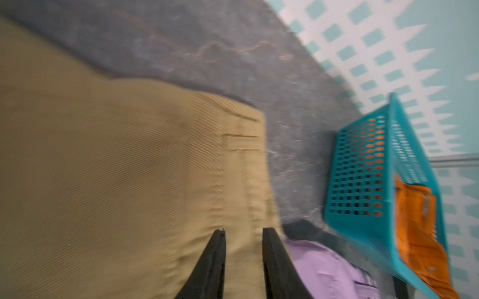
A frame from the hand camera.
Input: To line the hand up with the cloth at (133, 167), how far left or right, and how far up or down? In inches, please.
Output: 3.4 inches to the left, 0.5 inches up.
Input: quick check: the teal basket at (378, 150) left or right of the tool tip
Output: Right.
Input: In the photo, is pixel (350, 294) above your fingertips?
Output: No.
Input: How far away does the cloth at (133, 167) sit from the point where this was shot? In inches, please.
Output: 5.2 inches.
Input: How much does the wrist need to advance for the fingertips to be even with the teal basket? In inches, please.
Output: 6.8 inches.
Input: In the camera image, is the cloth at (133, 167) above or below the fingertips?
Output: Above.
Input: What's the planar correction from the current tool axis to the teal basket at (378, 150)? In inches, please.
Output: 8.6 inches to the right, 1.5 inches down.
